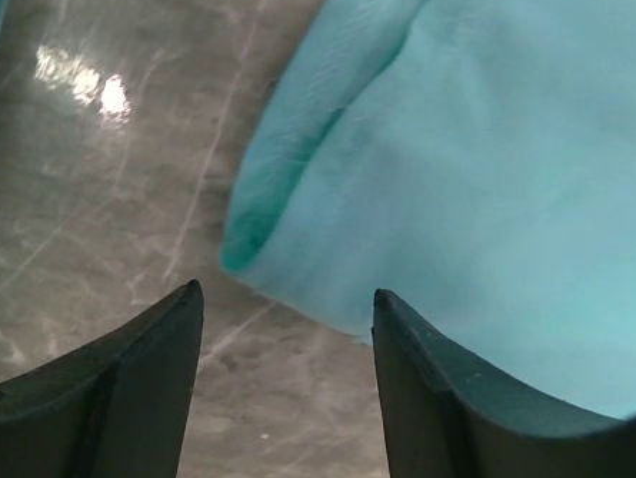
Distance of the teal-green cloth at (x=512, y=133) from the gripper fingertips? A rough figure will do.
about 0.09 meters
